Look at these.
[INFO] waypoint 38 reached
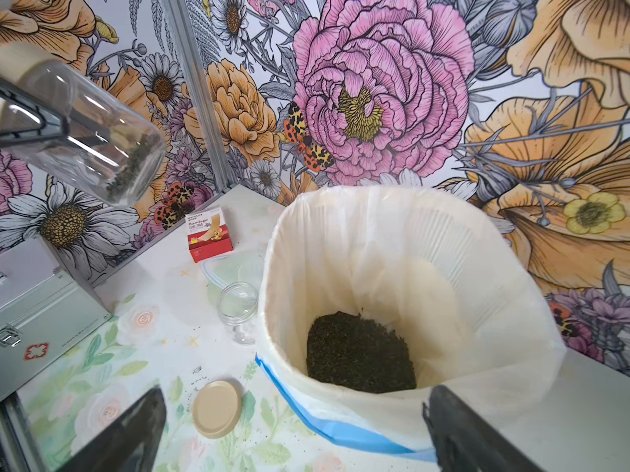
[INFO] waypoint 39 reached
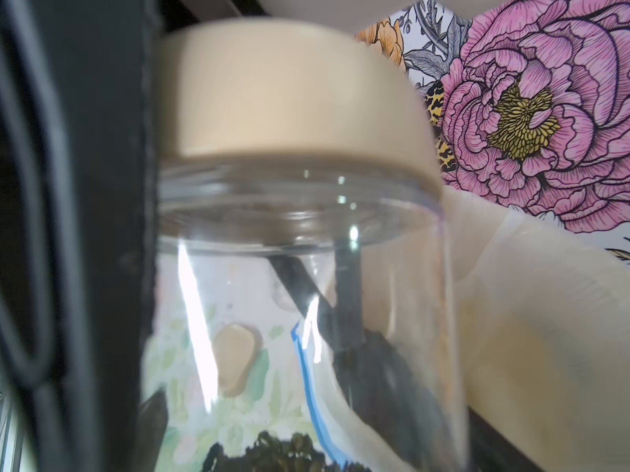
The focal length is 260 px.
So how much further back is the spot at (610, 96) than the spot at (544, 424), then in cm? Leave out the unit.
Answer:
7.5
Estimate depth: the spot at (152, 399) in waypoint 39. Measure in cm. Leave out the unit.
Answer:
8.5
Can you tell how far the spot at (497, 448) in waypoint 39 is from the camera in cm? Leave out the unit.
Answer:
7.0
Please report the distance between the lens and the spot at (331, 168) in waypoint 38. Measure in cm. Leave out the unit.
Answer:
63.1
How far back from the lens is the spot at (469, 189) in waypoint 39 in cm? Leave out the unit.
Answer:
51.4
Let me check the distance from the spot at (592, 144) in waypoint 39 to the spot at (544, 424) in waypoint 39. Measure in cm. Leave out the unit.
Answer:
31.7
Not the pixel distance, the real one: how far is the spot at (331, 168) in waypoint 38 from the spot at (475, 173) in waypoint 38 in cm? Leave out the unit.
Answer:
28.8
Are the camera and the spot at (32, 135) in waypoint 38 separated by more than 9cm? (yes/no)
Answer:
yes
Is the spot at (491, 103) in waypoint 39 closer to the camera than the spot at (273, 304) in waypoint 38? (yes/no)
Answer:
no
